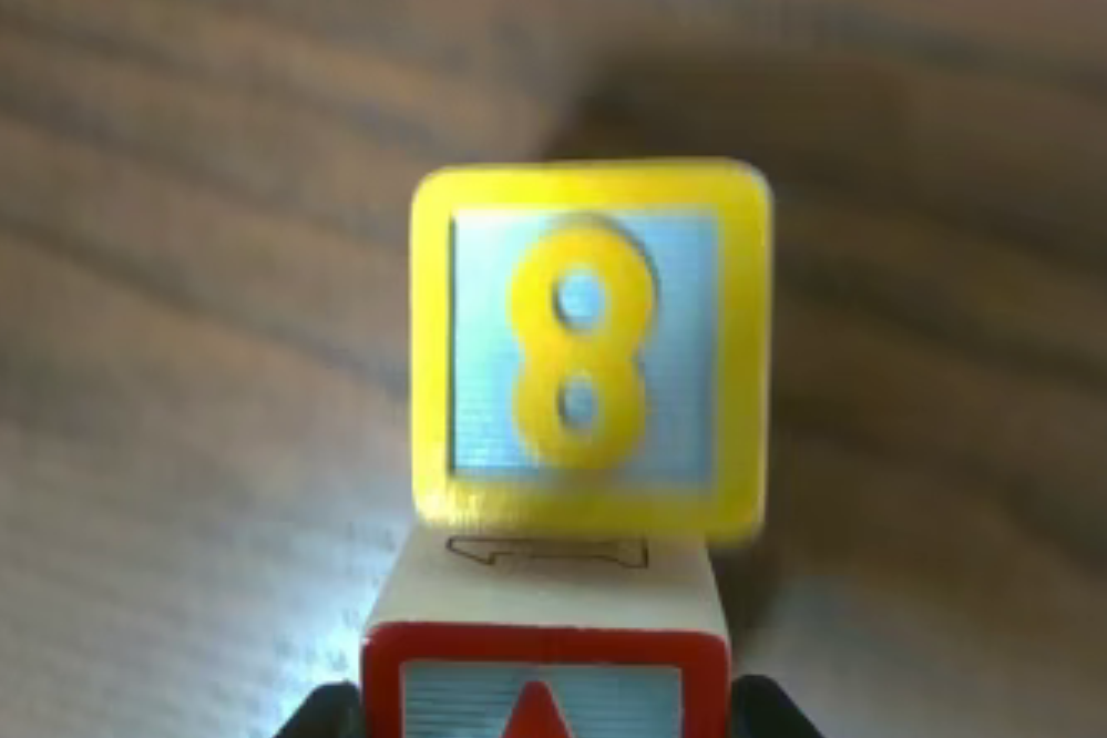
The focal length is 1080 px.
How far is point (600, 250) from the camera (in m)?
0.086
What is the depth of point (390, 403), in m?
0.123
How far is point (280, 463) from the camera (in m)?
0.127
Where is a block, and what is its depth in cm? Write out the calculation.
Location: (586, 260)
Endpoints: (591, 164), (591, 533)
Size in pixels = 533 - 164 = 369 px
Physical size ≈ 3.0 cm
Depth = focal length * physical size / size in pixels = 1080 * 3.0 / 369 = 8.8 cm
